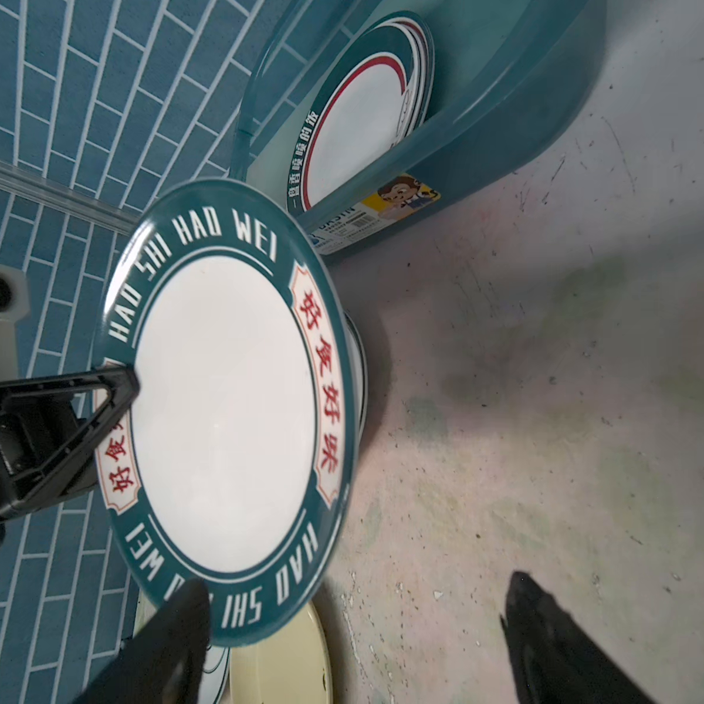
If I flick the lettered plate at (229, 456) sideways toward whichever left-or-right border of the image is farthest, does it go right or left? right
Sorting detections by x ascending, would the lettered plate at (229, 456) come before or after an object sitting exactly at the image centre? before
